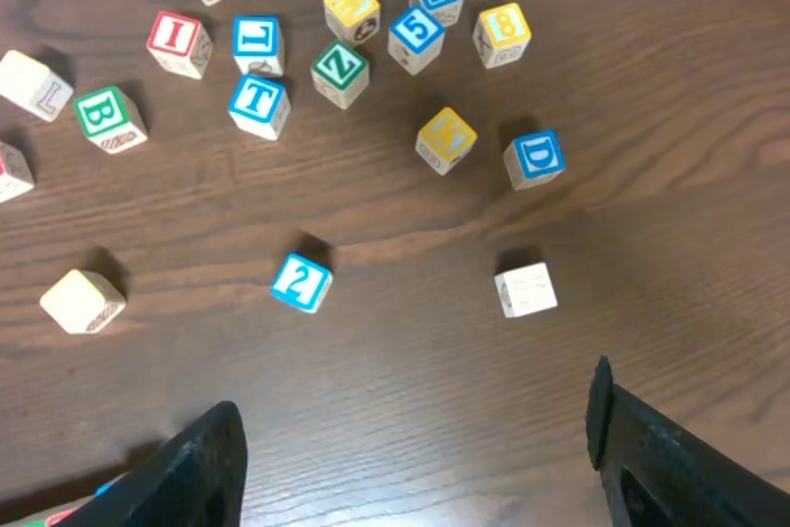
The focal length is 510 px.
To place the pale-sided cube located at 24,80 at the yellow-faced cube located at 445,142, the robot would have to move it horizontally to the right in the image.
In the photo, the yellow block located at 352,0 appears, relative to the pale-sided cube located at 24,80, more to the right.
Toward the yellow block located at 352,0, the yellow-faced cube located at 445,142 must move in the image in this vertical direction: up.
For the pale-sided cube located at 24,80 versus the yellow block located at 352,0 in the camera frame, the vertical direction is down.
